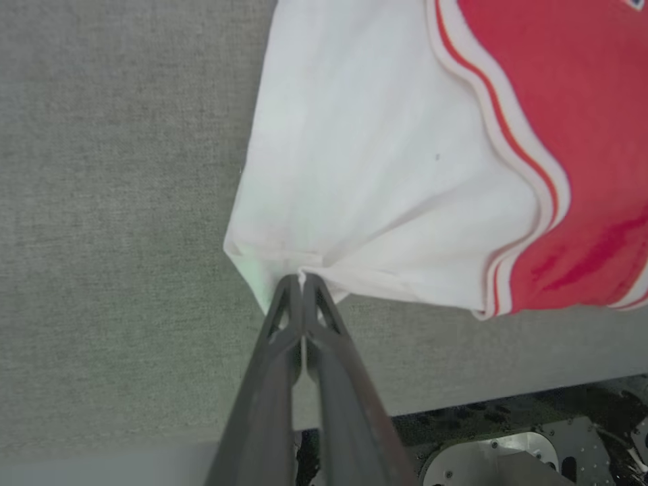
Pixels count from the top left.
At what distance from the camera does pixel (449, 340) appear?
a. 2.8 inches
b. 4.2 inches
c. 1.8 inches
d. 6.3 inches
d.
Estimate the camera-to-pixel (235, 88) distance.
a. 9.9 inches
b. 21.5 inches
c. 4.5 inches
c.
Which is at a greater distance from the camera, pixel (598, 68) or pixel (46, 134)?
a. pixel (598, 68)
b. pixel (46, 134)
a.
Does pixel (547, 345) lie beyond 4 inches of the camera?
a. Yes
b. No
a.
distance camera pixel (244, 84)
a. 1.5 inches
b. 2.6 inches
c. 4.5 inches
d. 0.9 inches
c.
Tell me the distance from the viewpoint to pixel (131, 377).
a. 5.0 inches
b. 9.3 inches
a.
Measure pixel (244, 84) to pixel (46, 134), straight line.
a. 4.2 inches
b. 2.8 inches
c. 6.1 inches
b.
